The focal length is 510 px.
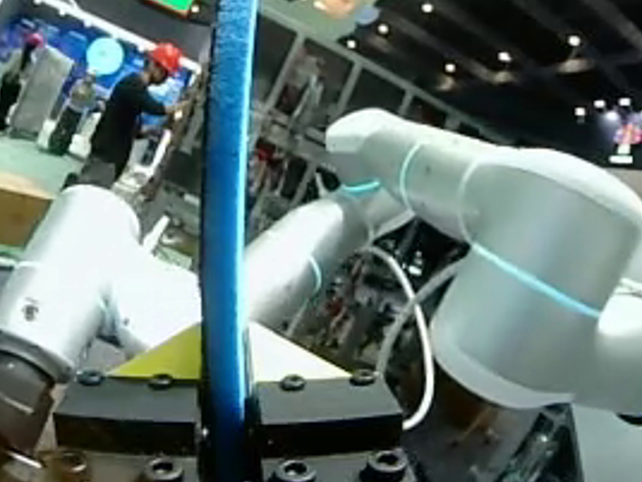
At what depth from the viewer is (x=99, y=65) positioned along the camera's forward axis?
5961mm

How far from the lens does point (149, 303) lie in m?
0.41

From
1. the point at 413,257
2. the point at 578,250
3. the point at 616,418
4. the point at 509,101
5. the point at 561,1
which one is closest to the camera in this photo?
the point at 578,250

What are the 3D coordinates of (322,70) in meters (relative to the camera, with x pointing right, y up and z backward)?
(0.014, 0.784, -2.264)

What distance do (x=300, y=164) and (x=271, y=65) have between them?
19.41 inches

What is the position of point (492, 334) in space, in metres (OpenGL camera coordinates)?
(0.118, -0.068, -0.335)

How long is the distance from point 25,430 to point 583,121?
7958 millimetres

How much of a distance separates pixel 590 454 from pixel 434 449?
261.3 centimetres

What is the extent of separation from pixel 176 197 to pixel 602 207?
215.0 centimetres

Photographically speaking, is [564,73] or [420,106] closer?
[420,106]

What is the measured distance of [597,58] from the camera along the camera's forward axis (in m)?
5.78

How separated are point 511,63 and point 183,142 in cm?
596.3

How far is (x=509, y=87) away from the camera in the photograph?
270.78 inches

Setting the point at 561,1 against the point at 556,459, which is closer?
the point at 556,459

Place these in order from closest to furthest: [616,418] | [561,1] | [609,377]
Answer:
[609,377]
[616,418]
[561,1]

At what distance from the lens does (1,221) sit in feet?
9.36

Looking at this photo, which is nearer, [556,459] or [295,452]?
[295,452]

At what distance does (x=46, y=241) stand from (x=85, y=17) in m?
6.70

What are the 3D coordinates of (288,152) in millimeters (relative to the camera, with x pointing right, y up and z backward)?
(-145, 398, -2258)

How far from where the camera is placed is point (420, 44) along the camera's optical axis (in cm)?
674.6

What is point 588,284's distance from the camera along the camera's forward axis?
321 mm

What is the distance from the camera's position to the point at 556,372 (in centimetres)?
33.7

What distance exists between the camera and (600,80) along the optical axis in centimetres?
606.2
